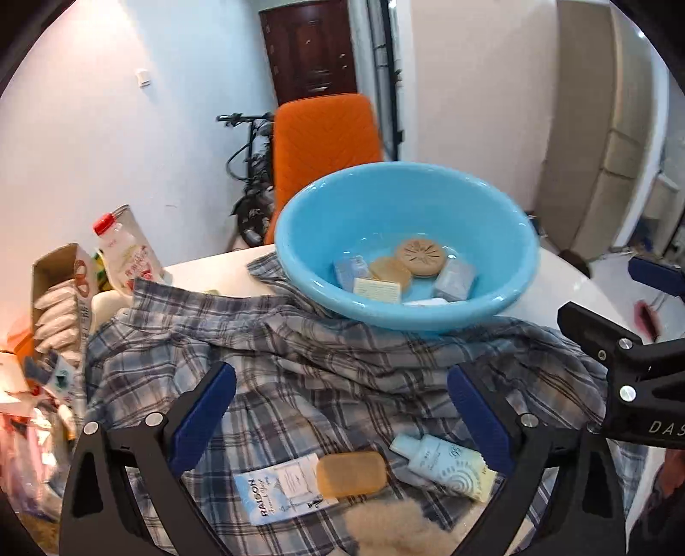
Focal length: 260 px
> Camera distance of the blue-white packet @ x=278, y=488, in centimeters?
17.6 centimeters
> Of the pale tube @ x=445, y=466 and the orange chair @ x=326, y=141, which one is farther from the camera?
the orange chair
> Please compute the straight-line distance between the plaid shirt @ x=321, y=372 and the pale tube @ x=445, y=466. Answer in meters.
0.148 meters
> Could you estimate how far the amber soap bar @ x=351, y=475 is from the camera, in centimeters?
17.6 centimeters
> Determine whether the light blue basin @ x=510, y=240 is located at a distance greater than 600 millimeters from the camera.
no
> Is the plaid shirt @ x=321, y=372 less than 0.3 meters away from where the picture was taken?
yes
